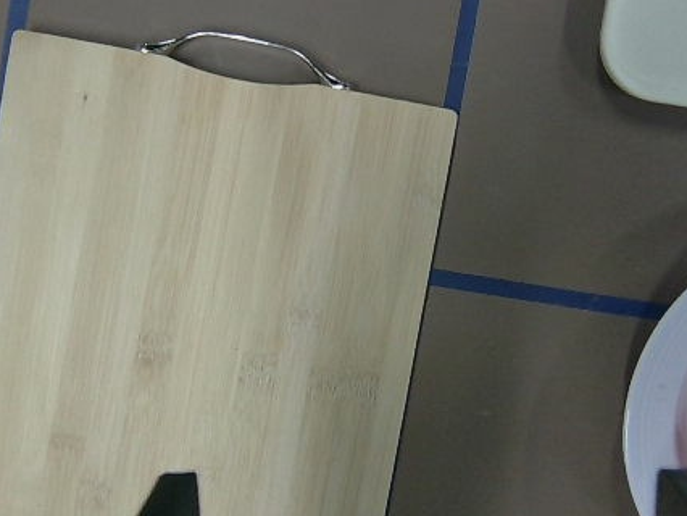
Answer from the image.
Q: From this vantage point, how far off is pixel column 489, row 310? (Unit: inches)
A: 16.7 in
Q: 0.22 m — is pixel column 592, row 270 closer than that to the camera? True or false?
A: false
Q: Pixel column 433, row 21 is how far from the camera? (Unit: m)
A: 0.403 m
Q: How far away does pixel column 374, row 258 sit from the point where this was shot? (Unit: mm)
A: 414 mm
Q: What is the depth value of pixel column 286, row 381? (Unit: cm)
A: 42.1 cm
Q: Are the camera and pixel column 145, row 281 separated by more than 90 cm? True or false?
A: false
